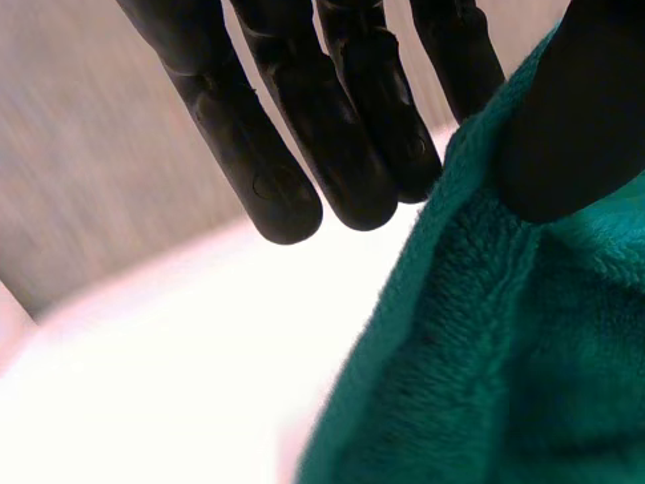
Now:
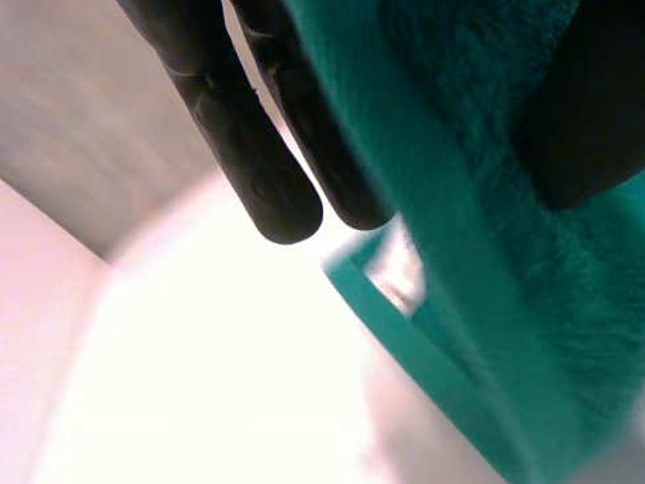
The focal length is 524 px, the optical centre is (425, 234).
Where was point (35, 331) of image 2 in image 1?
out of view
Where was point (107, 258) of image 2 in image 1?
[37, 318]
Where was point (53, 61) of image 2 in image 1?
[43, 102]
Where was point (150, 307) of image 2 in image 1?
[59, 389]
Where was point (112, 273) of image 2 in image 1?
[38, 333]
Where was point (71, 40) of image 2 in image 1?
[68, 85]
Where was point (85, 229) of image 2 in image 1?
[24, 280]
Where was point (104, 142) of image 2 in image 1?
[73, 193]
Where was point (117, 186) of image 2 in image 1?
[74, 241]
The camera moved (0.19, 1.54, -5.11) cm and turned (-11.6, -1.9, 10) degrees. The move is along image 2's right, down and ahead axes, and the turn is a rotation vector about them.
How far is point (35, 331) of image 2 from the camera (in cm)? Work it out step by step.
In image 1: out of view, so can't triangulate
Depth ≈ 50.0 cm
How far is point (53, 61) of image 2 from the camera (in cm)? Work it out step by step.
In image 1: (43, 102)
Lens distortion: small
With the camera's turn undone = (43, 102) rotated by (11.6, 1.9, -10) degrees = (20, 59)
Parallax in x = 20 − 53 = -33 px
Pixels from centre = 20 − 425 = -405 px
Depth = (focal length × move right − pixels from centre × move ahead) ÷ parallax = (524 × 0.19 − (-405) × (-5.11)) ÷ (-33) = (99.56 − 2069.55) ÷ (-33) = -1969.99 ÷ (-33) = 59.7 cm
